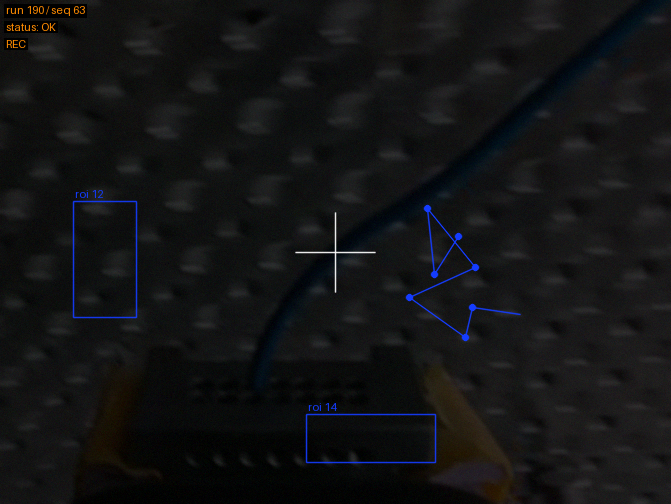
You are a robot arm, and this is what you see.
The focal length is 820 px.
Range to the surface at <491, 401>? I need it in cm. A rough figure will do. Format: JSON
{"answer_cm": 25}
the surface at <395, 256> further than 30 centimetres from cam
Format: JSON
{"answer": false}
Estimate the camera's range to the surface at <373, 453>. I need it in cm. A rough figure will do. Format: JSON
{"answer_cm": 11}
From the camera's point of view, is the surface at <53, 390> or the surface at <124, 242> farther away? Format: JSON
{"answer": "surface at <53, 390>"}
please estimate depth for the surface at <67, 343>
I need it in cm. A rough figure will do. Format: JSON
{"answer_cm": 22}
